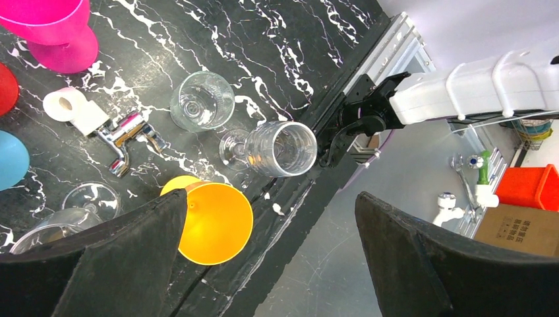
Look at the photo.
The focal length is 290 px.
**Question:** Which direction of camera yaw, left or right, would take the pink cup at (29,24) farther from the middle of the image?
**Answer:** right

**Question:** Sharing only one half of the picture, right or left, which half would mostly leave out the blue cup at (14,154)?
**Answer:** right

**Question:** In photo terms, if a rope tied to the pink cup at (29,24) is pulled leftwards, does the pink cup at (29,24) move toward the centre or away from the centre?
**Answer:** away from the centre

